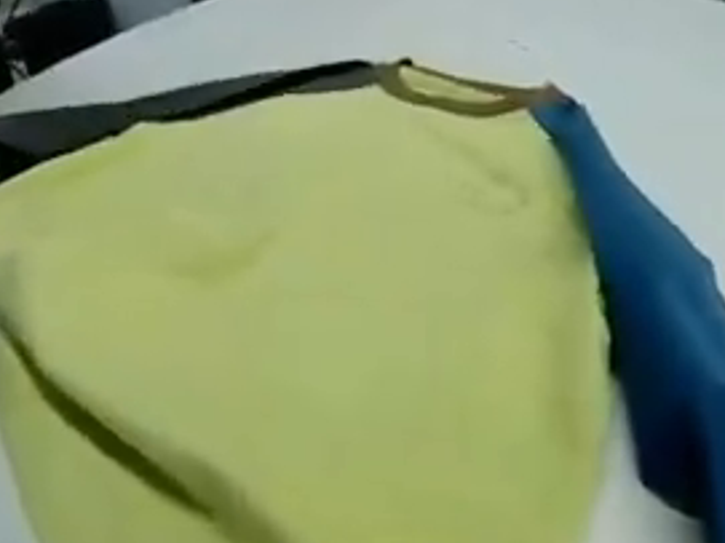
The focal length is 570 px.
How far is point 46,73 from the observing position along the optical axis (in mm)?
563

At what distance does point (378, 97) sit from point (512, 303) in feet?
0.735

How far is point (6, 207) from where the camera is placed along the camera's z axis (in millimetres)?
291

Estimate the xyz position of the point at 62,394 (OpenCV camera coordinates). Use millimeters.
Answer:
(-123, 50, 205)

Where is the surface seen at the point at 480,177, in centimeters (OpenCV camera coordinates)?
(6.5, -5.2, 30.8)

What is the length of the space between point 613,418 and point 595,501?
3.6 centimetres

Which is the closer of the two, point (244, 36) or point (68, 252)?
point (68, 252)

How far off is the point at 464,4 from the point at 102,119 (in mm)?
448

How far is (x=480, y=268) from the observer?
250 millimetres

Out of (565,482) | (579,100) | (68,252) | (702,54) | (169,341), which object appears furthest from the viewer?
(702,54)

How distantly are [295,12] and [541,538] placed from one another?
2.093ft

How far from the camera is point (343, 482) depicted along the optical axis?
174 millimetres

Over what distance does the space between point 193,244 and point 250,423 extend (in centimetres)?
11.5

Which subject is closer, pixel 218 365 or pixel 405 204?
pixel 218 365

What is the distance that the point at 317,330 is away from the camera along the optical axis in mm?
228

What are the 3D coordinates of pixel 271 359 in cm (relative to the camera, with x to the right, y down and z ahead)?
(-3.5, 3.4, 21.7)

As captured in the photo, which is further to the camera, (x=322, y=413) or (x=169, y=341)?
(x=169, y=341)

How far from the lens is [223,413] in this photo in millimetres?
197

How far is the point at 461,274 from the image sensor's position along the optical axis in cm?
24.9

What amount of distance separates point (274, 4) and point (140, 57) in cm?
21.5

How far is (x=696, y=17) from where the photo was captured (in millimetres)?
650

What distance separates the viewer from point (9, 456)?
0.183 meters

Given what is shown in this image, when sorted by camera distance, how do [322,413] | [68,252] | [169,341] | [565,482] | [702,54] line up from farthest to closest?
1. [702,54]
2. [68,252]
3. [169,341]
4. [322,413]
5. [565,482]
